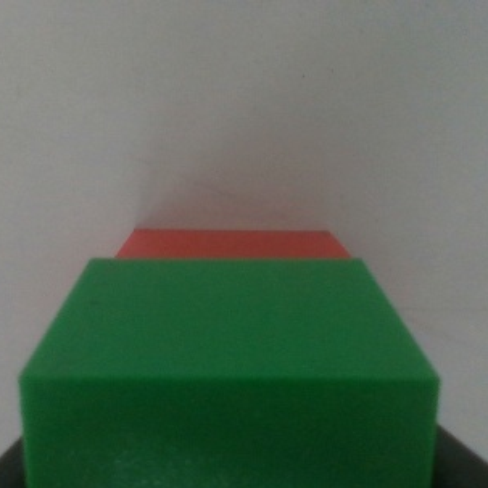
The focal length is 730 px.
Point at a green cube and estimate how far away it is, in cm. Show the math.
Position in the image: (231, 384)
Edges: (23, 418), (434, 418)
Apparent size = 434 − 23 = 411 px
Actual size ≈ 5.3 cm
Distance = focal length × actual size ÷ apparent size = 730 × 5.3 ÷ 411 = 9.4 cm
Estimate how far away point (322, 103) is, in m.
0.174
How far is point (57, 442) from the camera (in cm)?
9.0
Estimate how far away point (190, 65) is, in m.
0.173
